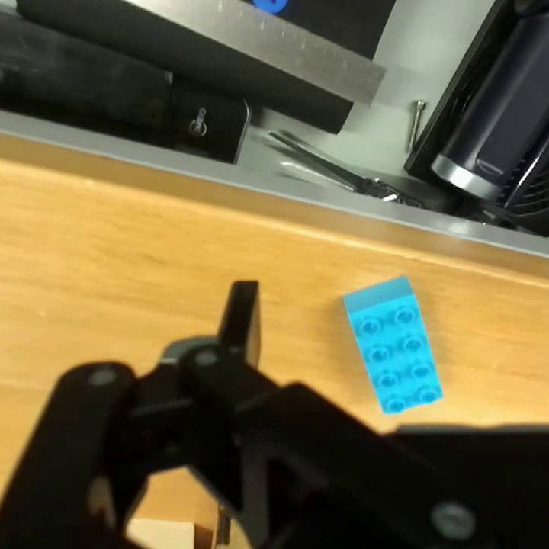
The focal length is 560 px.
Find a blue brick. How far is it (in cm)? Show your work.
Location: (394, 346)
Edges: (375, 285), (414, 407)
Span in the image = √((414 − 375)² + (407 − 285)²) = 128 px
Actual span ≈ 6.8 cm
Distance from the camera = focal length × actual span / span in the image = 560 × 6.8 / 128 = 29.8 cm
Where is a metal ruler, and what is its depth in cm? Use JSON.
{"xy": [280, 46], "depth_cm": 33.5}
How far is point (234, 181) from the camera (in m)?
0.300
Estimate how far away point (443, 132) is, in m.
0.383
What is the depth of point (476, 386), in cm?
31.3
